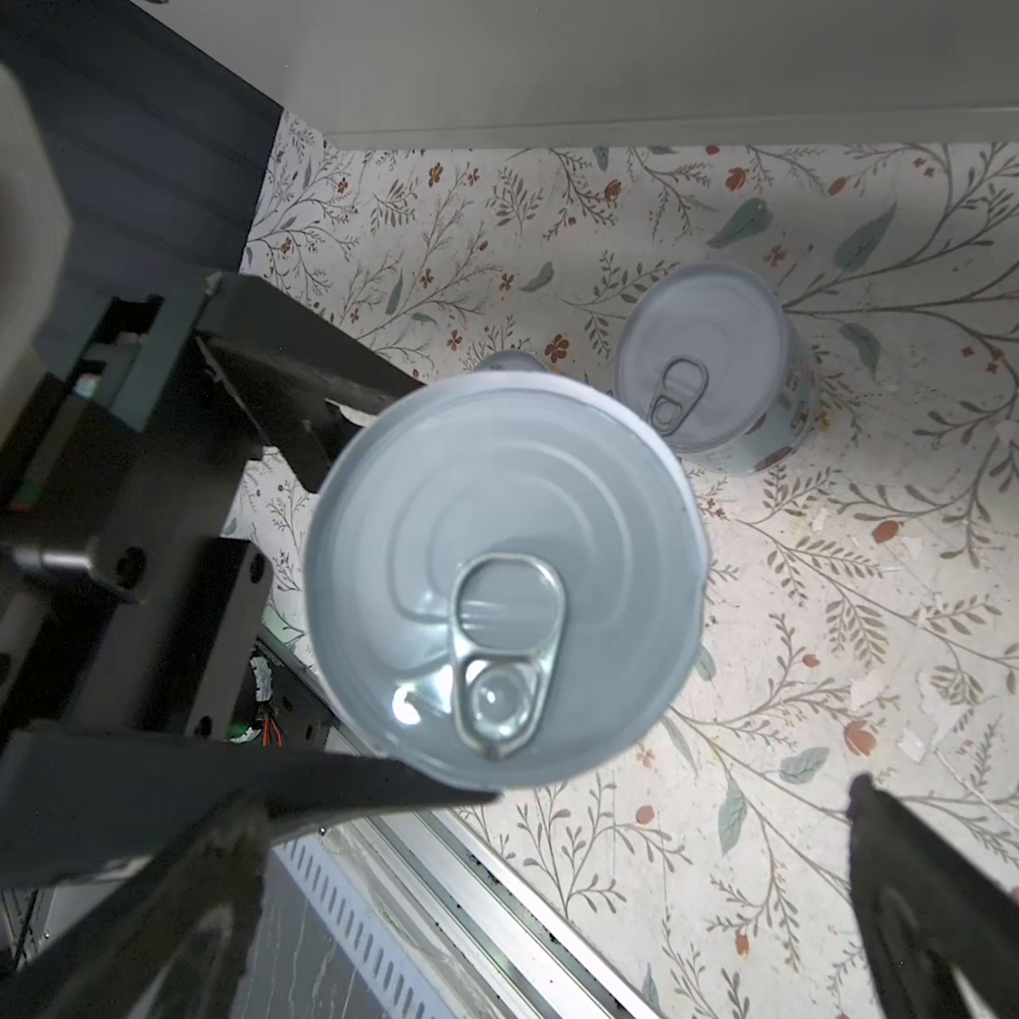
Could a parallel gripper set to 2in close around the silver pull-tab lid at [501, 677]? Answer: Yes
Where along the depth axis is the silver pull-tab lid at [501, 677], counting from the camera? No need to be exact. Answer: 10cm
